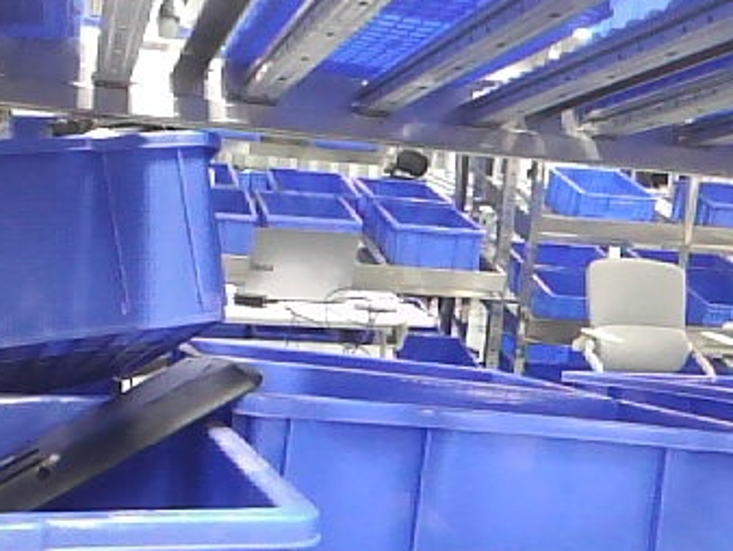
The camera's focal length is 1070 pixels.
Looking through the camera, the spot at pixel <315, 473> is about 0.77 meters away.
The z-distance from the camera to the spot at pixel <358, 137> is 1.41 meters.
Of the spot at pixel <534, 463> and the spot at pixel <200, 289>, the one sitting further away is the spot at pixel <200, 289>.
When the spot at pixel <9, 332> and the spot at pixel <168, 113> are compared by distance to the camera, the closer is the spot at pixel <9, 332>.
